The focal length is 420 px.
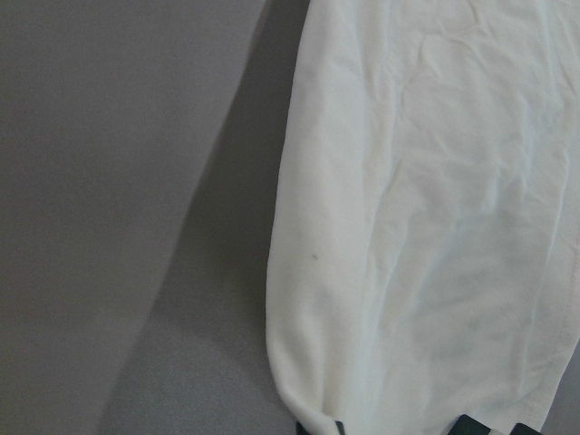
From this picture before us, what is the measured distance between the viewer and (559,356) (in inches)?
12.24

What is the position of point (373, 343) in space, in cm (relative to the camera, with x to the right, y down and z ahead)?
(4.7, 6.9, 23.7)

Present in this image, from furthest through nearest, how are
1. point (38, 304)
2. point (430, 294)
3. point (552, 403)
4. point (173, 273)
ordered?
point (552, 403), point (430, 294), point (173, 273), point (38, 304)

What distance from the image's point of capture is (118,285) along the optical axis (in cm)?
17.9

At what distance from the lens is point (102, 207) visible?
0.17 metres

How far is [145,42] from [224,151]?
56 mm

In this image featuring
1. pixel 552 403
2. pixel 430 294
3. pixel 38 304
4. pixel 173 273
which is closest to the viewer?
pixel 38 304

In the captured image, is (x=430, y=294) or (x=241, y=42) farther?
(x=430, y=294)

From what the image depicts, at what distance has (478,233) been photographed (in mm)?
269

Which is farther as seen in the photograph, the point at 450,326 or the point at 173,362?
the point at 450,326

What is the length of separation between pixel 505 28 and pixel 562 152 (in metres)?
0.10

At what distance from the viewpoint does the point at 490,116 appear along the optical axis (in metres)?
0.27

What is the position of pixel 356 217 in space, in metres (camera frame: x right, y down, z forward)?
(0.035, -0.001, 0.223)

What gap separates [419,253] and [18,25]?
0.723ft

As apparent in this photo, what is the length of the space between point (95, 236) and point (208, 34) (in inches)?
4.02

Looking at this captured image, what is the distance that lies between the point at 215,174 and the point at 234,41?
0.205 feet

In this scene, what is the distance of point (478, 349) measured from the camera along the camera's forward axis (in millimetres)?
275

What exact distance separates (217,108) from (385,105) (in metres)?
0.10

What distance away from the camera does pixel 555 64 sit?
0.961 feet

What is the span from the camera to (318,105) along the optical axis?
0.20 metres

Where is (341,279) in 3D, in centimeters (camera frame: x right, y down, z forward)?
(2.6, 3.0, 21.5)

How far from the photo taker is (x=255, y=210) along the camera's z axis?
20.5cm

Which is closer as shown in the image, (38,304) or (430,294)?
(38,304)
